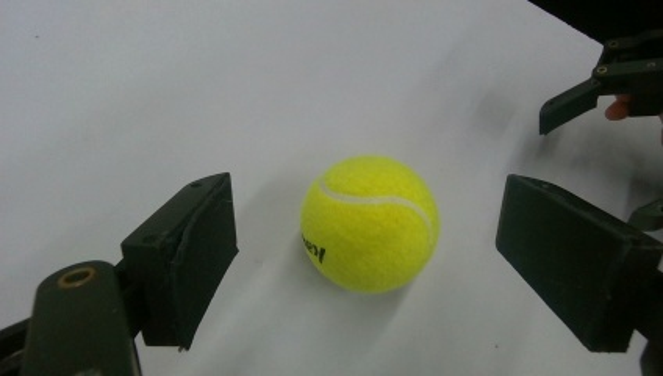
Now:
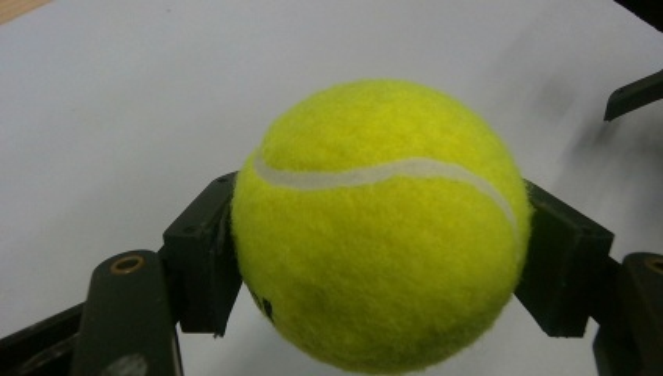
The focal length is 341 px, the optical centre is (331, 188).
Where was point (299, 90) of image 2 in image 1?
[202, 117]
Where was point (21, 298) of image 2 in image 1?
out of view
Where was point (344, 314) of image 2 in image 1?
moved
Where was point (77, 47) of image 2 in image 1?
out of view
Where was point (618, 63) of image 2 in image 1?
[555, 71]
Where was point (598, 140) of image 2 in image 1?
[541, 151]
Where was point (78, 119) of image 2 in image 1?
out of view
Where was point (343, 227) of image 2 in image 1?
moved
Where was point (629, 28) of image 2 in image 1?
[562, 37]
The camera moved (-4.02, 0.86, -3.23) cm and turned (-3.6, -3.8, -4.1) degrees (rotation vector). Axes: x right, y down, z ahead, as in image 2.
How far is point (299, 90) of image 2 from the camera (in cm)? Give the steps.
In image 1: (202, 117)
Lens distortion: small
Corrected for the turn = (202, 117) rotated by (3.6, 3.8, 4.1) degrees = (232, 88)
Shift in x = 232 - 299 = -67 px
Pixels from centre = 232 - 331 = -99 px
Depth = (focal length * move right - pixels from centre * move ahead) / shift = (341 * (-4.02) - (-99) * (-3.23)) / (-67) = (-1370.82 - 319.77) / (-67) = -1690.59 / (-67) = 25.2 cm
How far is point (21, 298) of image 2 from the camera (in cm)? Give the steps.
In image 1: out of view, so can't triangulate
Depth ~ 17.1 cm
